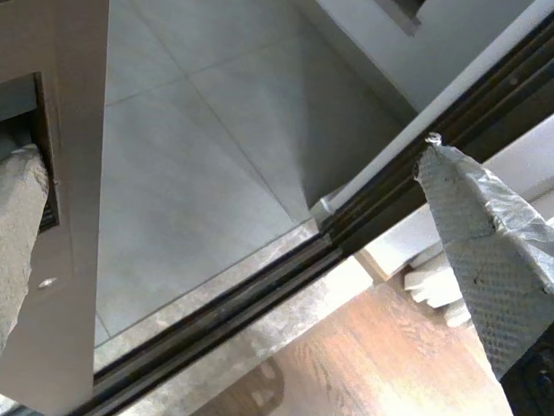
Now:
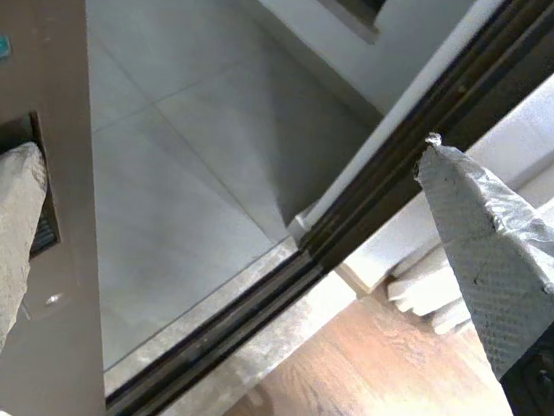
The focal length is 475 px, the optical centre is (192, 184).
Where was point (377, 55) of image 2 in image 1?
[417, 48]
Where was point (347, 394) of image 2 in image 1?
[356, 375]
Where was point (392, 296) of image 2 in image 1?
[408, 285]
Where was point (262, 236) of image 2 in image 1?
[284, 215]
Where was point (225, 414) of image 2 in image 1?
[237, 382]
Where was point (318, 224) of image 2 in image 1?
[342, 208]
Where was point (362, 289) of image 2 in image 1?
[379, 276]
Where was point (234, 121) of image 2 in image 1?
[265, 100]
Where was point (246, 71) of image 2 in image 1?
[280, 52]
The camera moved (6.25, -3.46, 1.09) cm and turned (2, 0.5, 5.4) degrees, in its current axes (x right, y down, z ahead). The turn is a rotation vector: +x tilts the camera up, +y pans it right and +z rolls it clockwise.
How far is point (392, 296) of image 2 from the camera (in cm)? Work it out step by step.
Same point in image 1: (408, 285)
Lens distortion: small
Corrected for the turn = (408, 285) rotated by (-2, -0.5, -5.4) degrees = (414, 281)
Shift in x = 414 − 392 = 22 px
Pixels from centre = 414 − 192 = 222 px
Depth = (focal length × move right − pixels from centre × move ahead) ÷ shift = (475 × 6.25 − 222 × 1.09) ÷ 22 = (2968.75 − 241.98) ÷ 22 = 2726.77 ÷ 22 = 123.9 cm
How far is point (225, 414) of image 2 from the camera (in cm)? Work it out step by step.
Same point in image 1: (237, 382)
Lens distortion: small
Corrected for the turn = (237, 382) rotated by (-2, -0.5, -5.4) degrees = (253, 397)
Shift in x = 253 − 225 = 28 px
Pixels from centre = 253 − 192 = 61 px
Depth = (focal length × move right − pixels from centre × move ahead) ÷ shift = (475 × 6.25 − 61 × 1.09) ÷ 28 = (2968.75 − 66.49) ÷ 28 = 2902.26 ÷ 28 = 103.7 cm
